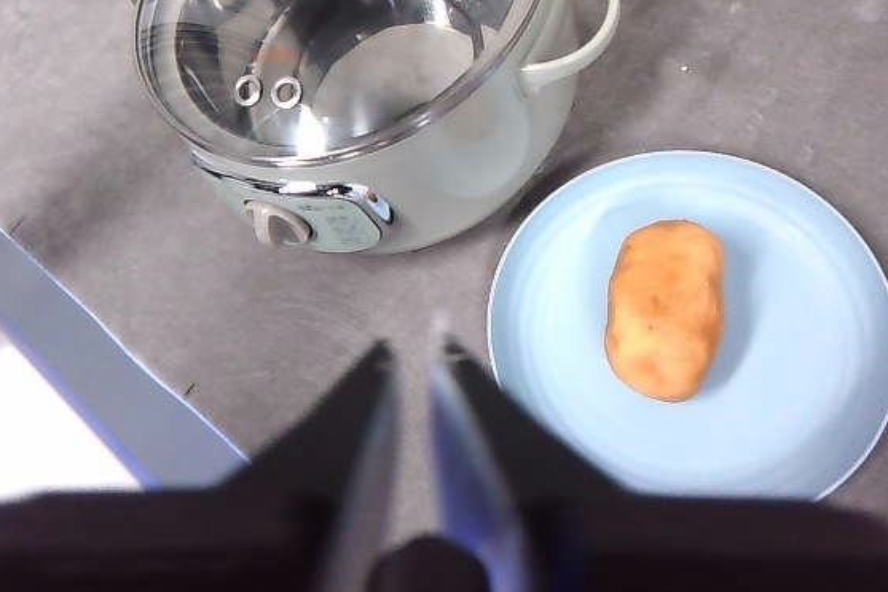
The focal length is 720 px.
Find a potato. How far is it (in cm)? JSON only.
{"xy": [665, 303], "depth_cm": 34.9}
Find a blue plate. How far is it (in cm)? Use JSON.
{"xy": [789, 410], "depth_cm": 36.2}
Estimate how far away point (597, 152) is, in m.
0.456
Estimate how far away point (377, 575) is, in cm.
10.3
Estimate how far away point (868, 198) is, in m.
0.400
